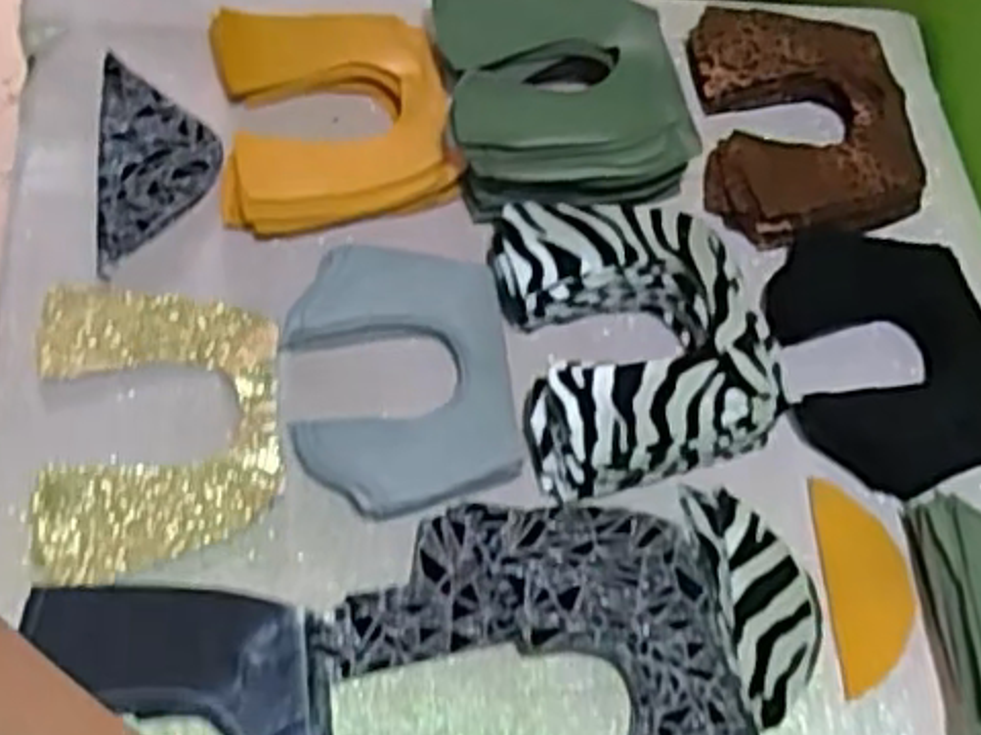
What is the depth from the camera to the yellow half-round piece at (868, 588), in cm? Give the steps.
Edge pixels: (820, 477), (861, 698)
Physical span across the line of sight ≈ 11.8 cm
Span in pixels = √((861 − 820)² + (698 − 477)²) = 225 px
Focal length ≈ 1160 px
Depth = focal length × physical span ÷ span in pixels = 1160 × 11.8 ÷ 225 = 60.8 cm
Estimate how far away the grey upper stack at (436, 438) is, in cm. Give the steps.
Edge pixels: (382, 246), (382, 521)
Physical span across the line of sight ≈ 14.7 cm
Span in pixels = 521 − 246 = 275 px
Depth = focal length × physical span ÷ span in pixels = 1160 × 14.7 ÷ 275 = 62.0 cm
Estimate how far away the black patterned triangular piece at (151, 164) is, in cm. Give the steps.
Edge pixels: (109, 54), (105, 274)
Physical span across the line of sight ≈ 12.9 cm
Span in pixels = √((109 − 105)² + (274 − 54)²) = 220 px
Depth = focal length × physical span ÷ span in pixels = 1160 × 12.9 ÷ 220 = 68.0 cm
